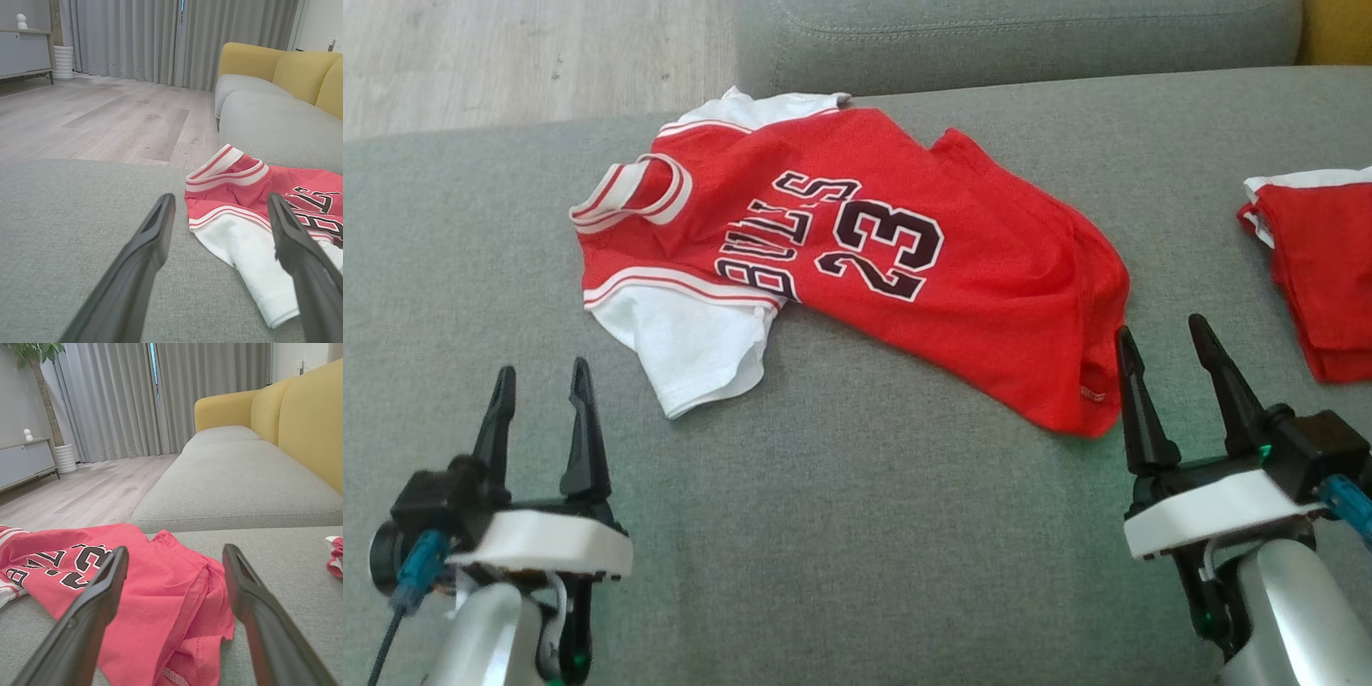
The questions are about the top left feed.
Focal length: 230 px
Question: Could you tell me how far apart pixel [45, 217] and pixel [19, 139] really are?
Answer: approx. 1.33 meters

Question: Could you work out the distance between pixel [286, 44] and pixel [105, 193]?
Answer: approx. 3.67 meters

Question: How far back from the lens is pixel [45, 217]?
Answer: approx. 0.27 meters

